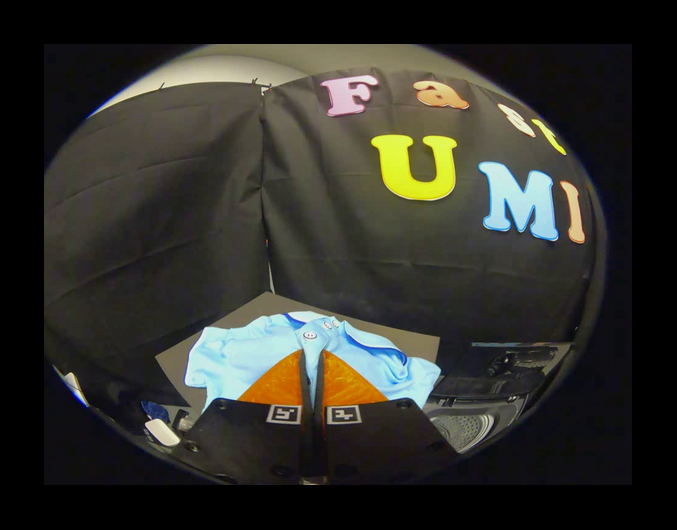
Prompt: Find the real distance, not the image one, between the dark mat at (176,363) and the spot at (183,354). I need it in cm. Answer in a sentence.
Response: The real-world distance between the dark mat at (176,363) and the spot at (183,354) is approximately 2.6 cm.

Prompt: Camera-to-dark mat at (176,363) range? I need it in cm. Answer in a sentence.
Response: The camera depth at the dark mat at (176,363) is 20.9 cm.

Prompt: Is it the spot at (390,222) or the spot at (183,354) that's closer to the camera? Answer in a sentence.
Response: Of the two, the spot at (390,222) and the spot at (183,354), the one nearest the camera is the spot at (183,354).

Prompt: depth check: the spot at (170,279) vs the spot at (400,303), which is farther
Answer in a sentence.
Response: Between the spot at (170,279) and the spot at (400,303), the one lying at greater depth is the spot at (400,303).

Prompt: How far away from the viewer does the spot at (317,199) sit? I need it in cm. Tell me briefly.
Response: The camera depth at the spot at (317,199) is 75.5 cm.

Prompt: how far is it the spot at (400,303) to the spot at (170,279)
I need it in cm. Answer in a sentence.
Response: Measured in 3D, the distance from the spot at (400,303) to the spot at (170,279) is 96.2 cm.

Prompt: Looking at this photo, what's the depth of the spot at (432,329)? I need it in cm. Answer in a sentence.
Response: The spot at (432,329) has a depth from the camera of 80.0 cm.

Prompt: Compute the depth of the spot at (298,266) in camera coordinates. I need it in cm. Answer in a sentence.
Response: The spot at (298,266) lies at roughly 85.3 cm from the camera.

